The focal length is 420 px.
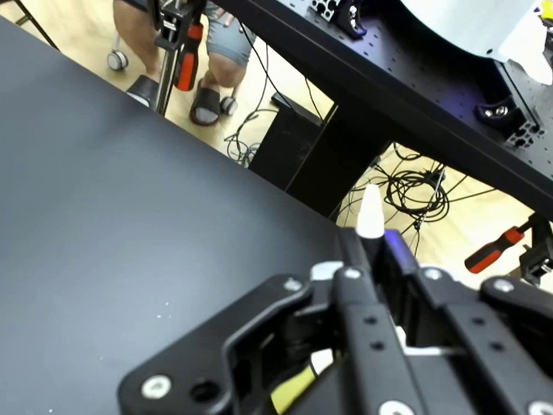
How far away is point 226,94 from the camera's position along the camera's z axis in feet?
5.778

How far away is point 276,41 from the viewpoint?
1.512 ft

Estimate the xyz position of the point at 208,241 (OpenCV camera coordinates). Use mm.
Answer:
(-66, 33, 414)

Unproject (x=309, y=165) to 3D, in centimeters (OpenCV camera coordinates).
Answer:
(4.8, -6.2, 61.4)

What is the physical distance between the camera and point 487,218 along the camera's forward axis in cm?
206.5

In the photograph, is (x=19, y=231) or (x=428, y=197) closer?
(x=19, y=231)

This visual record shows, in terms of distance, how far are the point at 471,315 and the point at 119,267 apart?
31.9 centimetres

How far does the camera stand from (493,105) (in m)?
0.466

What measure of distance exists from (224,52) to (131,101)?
907mm

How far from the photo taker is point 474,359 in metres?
0.084

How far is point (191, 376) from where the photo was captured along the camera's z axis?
3.42 inches

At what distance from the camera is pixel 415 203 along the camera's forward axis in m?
1.518

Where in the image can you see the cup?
[292,389]

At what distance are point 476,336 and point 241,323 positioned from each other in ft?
0.177

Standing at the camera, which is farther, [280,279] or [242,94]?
[242,94]

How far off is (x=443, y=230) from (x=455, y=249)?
0.096m

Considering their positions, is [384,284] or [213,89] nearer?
[384,284]

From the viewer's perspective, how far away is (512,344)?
0.088 meters
